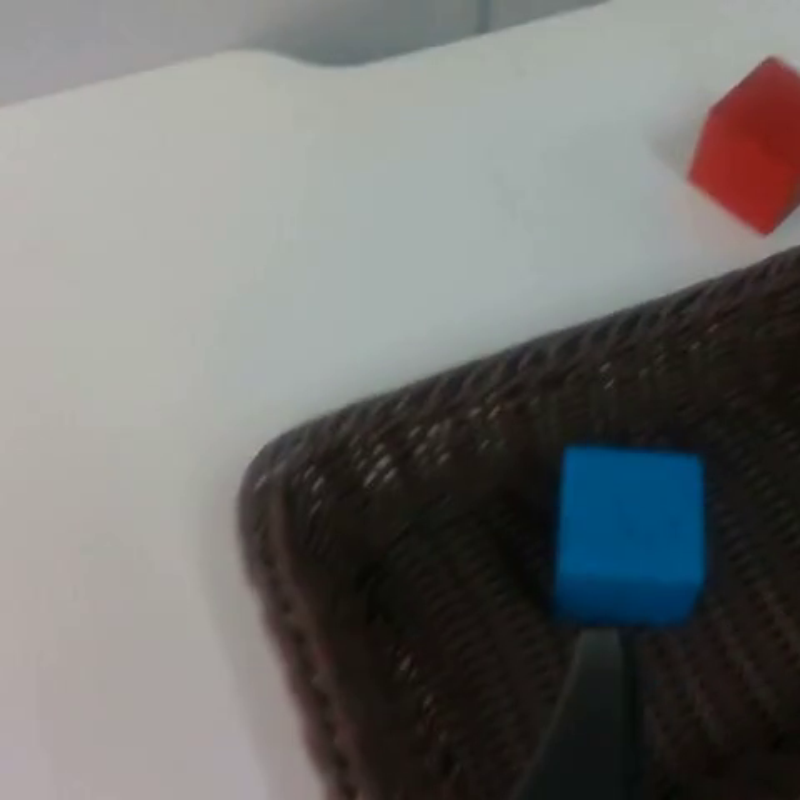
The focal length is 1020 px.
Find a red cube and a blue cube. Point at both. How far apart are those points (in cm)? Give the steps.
Red cube: at (772, 137), depth ≈ 45.0 cm
Blue cube: at (630, 550), depth ≈ 34.3 cm
Offset in the image plane ≈ 18.2 cm
Depth offset = 45.0 − 34.3 = 10.7 cm
Straight-line distance = √(offset in the image plane² + depth offset²) = √(18.2² + 10.7²) = 21.1 cm
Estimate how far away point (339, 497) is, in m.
0.365
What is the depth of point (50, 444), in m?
0.416
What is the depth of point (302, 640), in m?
0.322
